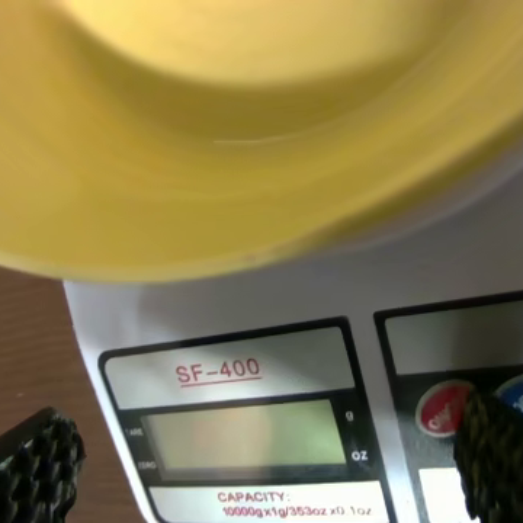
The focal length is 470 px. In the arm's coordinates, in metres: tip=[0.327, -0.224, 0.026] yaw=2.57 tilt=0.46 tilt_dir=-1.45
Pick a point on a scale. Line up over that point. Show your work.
Scale: pixel (284, 375)
Where the gripper would land: (282, 399)
Error right in the picture ≈ 0.001 m
Error up in the picture ≈ 0.006 m
Picture right, in the arm's axes = (cos(yaw), sin(yaw)) = (cos(2.57), sin(2.57)) = (-0.841, 0.541)
Picture up, in the arm's axes = (-sin(yaw), cos(yaw)) = (-0.541, -0.841)
Move = error right · picture right + error up · picture up = 0.001 · (-0.841, 0.541) + 0.006 · (-0.541, -0.841) = (-0.004, -0.005) m
New position = tip + move = (0.327, -0.224) + (-0.004, -0.005) = (0.323, -0.229) m
Length of the move = √((-0.004)² + (-0.005)²) = 0.006 m
Already lined up (within 0.02 m)? 0.006 < 0.02, so yes
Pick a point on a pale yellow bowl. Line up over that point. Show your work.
Pale yellow bowl: pixel (180, 111)
Where the gripper would land: (282, 399)
Error right in the picture ≈ -0.014 m
Error up in the picture ≈ 0.062 m
Picture right, in the arm's axes = (cos(yaw), sin(yaw)) = (cos(2.57), sin(2.57)) = (-0.841, 0.541)
Picture up, in the arm's axes = (-sin(yaw), cos(yaw)) = (-0.541, -0.841)
Move = error right · picture right + error up · picture up = -0.014 · (-0.841, 0.541) + 0.062 · (-0.541, -0.841) = (-0.022, -0.060) m
New position = tip + move = (0.327, -0.224) + (-0.022, -0.060) = (0.305, -0.284) m
Length of the move = √((-0.022)² + (-0.060)²) = 0.064 m
Already lined up (within 0.02 m)? 0.064 ≥ 0.02, so no
